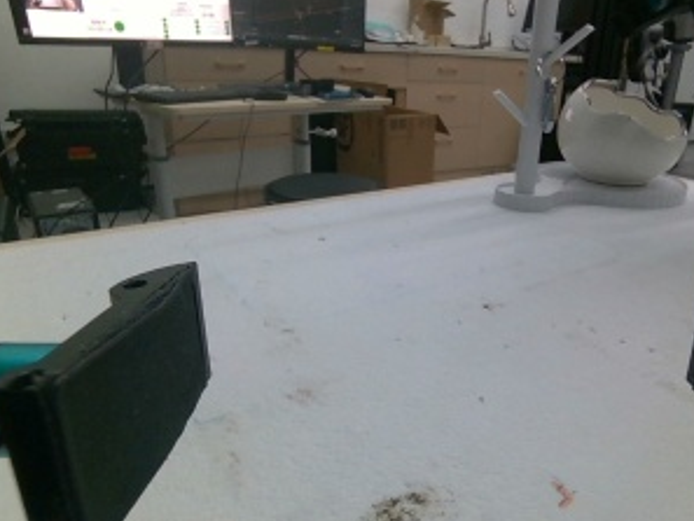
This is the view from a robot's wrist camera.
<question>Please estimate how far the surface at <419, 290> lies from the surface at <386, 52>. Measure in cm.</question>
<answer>As the crow flies, the surface at <419, 290> to the surface at <386, 52> is 258.3 cm.</answer>
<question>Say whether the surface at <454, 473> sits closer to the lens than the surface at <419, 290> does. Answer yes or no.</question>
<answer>Yes</answer>
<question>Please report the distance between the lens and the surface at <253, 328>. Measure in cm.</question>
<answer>The range from the camera to the surface at <253, 328> is 27.6 cm.</answer>
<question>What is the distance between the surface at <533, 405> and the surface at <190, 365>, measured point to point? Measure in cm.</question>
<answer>The real-world distance between the surface at <533, 405> and the surface at <190, 365> is approximately 16.9 cm.</answer>
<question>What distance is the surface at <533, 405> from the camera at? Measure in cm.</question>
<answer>The distance between the lens and the surface at <533, 405> is 21.0 cm.</answer>
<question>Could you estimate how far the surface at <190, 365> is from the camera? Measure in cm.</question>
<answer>The distance from the camera to the surface at <190, 365> comes out to 8.6 cm.</answer>
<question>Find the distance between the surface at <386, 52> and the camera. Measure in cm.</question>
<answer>In camera coordinates, the surface at <386, 52> has a depth of 264.3 cm.</answer>
